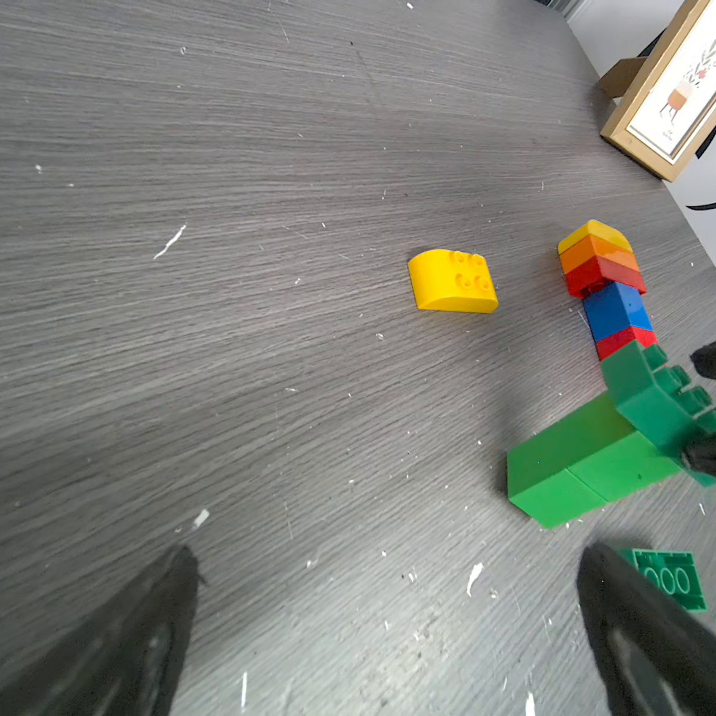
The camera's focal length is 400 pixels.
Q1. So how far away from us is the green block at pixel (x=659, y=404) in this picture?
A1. Roughly 6.5in from the viewpoint.

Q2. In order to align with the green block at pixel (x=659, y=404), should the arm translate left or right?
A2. Right.

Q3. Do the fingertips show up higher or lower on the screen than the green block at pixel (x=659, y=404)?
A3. The fingertips are lower in the photo.

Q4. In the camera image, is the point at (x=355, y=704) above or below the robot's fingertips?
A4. In the camera image, the point at (x=355, y=704) is below the robot's fingertips.

